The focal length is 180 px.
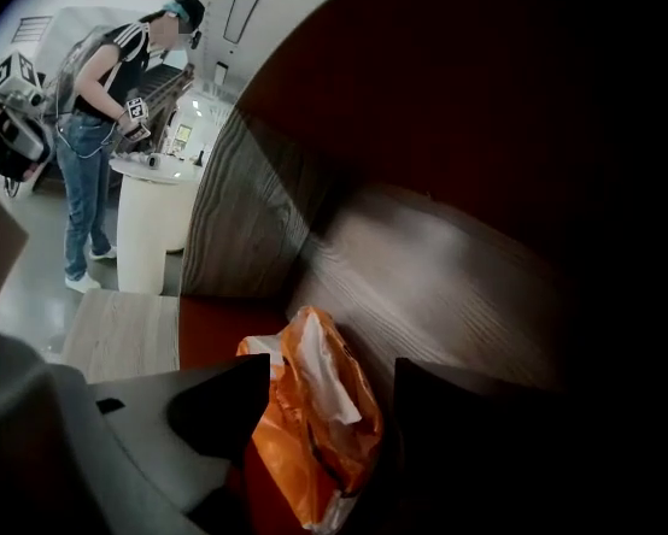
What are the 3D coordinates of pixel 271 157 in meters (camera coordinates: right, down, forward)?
(-0.061, -0.110, 0.160)

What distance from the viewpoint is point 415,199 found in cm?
13.9

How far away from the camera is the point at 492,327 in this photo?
8.9 centimetres

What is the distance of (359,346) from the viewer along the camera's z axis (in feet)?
0.510

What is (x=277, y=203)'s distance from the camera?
0.628 ft

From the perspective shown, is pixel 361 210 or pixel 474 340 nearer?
pixel 474 340

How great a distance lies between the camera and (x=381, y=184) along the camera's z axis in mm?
165

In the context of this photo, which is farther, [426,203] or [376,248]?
[376,248]

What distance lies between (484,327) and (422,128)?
0.379 ft

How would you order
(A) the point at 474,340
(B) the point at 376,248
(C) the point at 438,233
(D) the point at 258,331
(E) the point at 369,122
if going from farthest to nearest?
1. (D) the point at 258,331
2. (B) the point at 376,248
3. (C) the point at 438,233
4. (A) the point at 474,340
5. (E) the point at 369,122

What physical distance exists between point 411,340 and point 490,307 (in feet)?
0.194

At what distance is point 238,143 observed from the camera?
13.6cm

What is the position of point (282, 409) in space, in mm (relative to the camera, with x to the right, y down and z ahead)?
(-30, 84, 89)

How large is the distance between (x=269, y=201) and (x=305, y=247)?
0.076 meters

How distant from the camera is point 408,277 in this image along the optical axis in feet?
0.447

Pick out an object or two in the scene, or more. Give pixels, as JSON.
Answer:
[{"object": "pack", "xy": [317, 417]}]

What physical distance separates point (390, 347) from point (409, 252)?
0.078 m

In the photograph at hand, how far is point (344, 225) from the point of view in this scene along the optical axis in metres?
0.193
